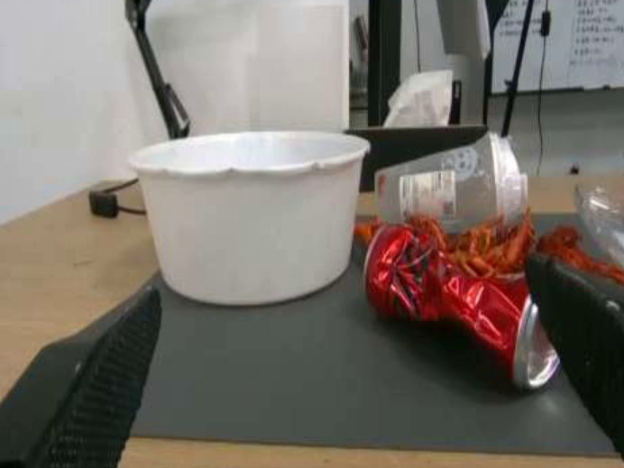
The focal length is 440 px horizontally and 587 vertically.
Can you tell if point (51, 457) is closer to the camera than the white bowl near (249, 224)?
yes
Can you tell if point (71, 137) is closer to the camera than point (472, 2)?
yes
Can you tell if the crushed red can near (456, 301) is closer to the camera than point (574, 296)?
no
Can you tell if point (582, 462) is closer to the camera than point (261, 14)?
yes
Looking at this photo, what's the depth of point (81, 32) in mm? Leave out the unit.
816
Measure how far point (574, 296) and the white bowl near (249, 224) are from each other. Answer in mm. Leave out the unit.
260
What is the Euclidean distance between point (71, 137) and the crushed red can near (456, 301) in mm? Leave out the unit.
839
